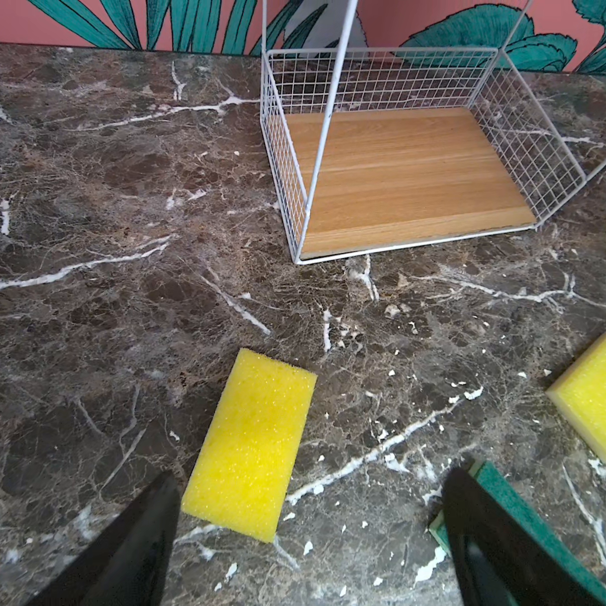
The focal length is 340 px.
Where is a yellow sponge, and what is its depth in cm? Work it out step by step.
Pixel: (236, 491)
Edge pixels: (209, 429), (294, 459)
Size in the image = √((294 − 209)² + (459 − 429)²) = 90 px
Actual size ≈ 6.7 cm
Distance = focal length × actual size / size in the image = 340 × 6.7 / 90 = 25.3 cm
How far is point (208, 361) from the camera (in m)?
0.296
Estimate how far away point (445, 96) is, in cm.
49.9
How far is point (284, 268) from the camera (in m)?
0.346
